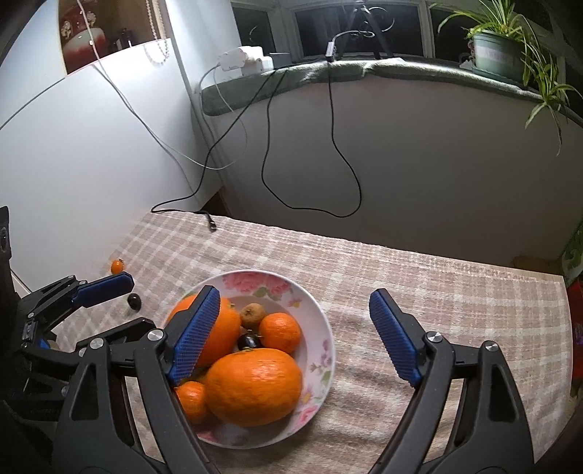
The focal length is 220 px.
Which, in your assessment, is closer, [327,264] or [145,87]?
[327,264]

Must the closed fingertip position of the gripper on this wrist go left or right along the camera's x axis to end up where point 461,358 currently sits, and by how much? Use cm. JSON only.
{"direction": "right", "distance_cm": 6.2}

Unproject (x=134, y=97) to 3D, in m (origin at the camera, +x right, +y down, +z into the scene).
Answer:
(-0.367, -0.307, 0.353)

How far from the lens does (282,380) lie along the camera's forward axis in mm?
118

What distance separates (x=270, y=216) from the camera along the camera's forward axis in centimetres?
71.5

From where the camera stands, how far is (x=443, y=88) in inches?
10.89

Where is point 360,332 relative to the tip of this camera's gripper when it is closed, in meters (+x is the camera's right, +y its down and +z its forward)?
(0.063, 0.060, 0.063)

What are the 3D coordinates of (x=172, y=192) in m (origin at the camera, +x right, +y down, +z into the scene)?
(-0.320, -0.100, 0.532)

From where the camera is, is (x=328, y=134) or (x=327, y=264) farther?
(x=328, y=134)

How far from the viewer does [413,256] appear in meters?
0.24

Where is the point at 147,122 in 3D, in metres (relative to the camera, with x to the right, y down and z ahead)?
(-0.349, -0.259, 0.409)

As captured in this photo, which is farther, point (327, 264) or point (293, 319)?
point (327, 264)

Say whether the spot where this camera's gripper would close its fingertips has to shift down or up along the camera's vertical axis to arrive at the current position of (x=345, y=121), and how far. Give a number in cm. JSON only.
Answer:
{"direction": "up", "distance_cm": 26.0}

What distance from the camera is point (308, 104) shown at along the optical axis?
0.41 metres

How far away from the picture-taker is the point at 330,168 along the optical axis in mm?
510

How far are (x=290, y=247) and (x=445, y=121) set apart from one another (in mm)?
374

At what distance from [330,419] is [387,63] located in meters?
0.51

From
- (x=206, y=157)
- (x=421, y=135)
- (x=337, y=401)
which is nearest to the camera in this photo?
(x=337, y=401)

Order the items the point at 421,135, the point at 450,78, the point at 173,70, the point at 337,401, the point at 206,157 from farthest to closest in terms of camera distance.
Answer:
the point at 206,157 → the point at 173,70 → the point at 421,135 → the point at 450,78 → the point at 337,401

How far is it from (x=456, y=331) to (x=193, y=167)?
673 mm

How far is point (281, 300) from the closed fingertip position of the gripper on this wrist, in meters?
0.09

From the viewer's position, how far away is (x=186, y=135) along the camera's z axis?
0.53 meters

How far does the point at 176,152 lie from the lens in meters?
0.52

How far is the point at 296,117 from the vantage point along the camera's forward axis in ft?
1.46

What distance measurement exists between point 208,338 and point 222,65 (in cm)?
58.2

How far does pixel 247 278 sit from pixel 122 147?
42.9cm

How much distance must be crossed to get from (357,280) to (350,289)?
1.4 cm
